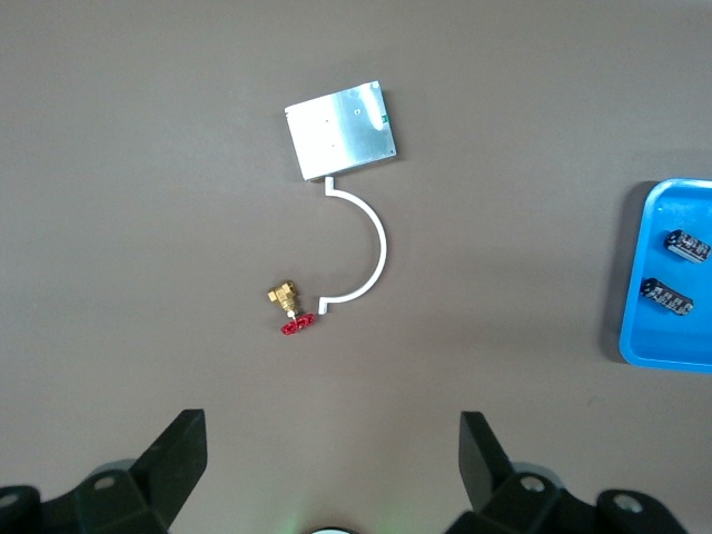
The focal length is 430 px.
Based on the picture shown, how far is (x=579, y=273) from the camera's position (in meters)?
0.621

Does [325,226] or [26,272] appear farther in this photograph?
[26,272]

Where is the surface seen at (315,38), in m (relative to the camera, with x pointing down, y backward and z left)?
(-0.323, -0.593, 0.061)

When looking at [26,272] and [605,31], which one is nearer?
[605,31]

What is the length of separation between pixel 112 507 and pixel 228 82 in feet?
2.037

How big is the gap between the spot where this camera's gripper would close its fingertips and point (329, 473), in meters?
0.598

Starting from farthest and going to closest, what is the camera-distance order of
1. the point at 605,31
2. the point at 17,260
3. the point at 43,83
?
the point at 17,260, the point at 43,83, the point at 605,31

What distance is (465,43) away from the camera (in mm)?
581

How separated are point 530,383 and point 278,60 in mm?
598

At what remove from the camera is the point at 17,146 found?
2.111 feet

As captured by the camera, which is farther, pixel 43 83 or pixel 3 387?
pixel 3 387

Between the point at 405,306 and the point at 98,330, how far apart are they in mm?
489

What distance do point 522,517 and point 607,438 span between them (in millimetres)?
698

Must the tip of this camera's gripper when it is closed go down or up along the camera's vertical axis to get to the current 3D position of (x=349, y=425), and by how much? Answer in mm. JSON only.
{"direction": "down", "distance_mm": 182}

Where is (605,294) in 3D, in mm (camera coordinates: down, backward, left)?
(33, -624, -359)

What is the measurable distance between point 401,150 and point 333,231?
151 millimetres

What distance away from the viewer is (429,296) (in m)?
0.641

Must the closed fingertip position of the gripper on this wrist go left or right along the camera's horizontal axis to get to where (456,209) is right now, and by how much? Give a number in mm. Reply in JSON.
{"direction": "right", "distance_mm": 149}

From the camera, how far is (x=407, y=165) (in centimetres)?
61.2

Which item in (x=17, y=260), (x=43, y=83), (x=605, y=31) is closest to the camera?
(x=605, y=31)

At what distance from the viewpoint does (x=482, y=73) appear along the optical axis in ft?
1.923

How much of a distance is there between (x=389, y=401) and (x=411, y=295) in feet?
0.562

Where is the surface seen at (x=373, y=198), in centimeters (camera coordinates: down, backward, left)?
(-10.6, -62.3, -2.0)

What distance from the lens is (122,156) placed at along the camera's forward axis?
0.636 meters

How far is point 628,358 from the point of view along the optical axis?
0.605m

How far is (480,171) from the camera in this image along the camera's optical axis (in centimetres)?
60.7

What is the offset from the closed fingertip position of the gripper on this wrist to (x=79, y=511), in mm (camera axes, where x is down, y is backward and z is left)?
(-9, 69, 52)
